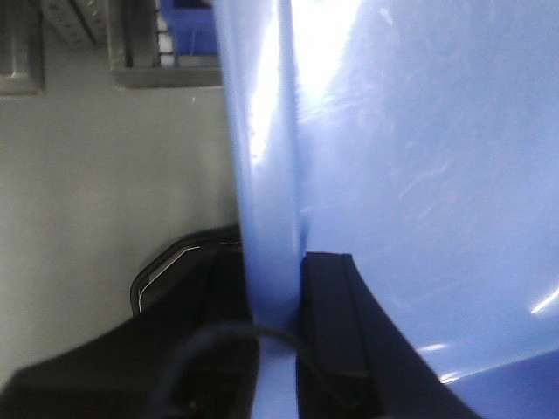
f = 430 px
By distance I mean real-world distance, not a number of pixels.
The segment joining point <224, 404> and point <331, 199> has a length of 4.1 inches.
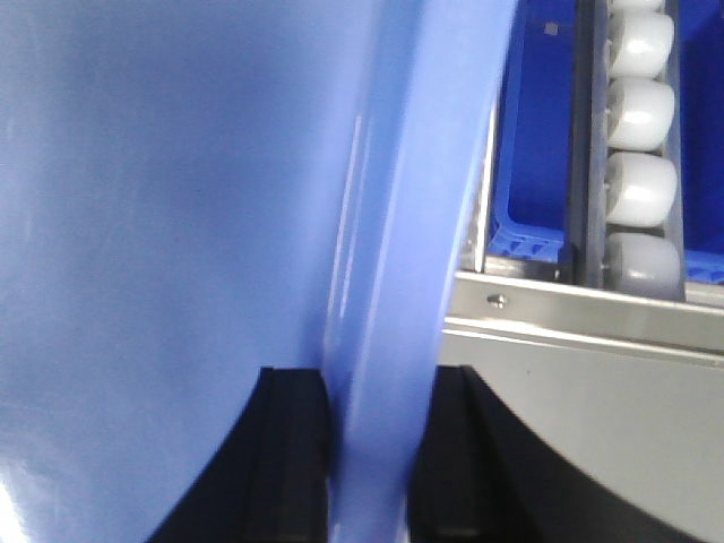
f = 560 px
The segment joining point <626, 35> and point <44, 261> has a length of 10.0 inches.
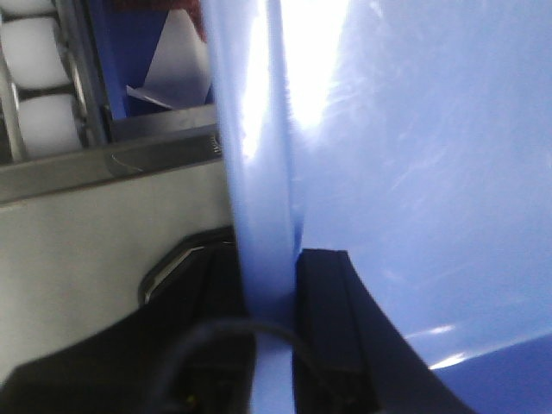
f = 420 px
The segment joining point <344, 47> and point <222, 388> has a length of 4.1 inches.
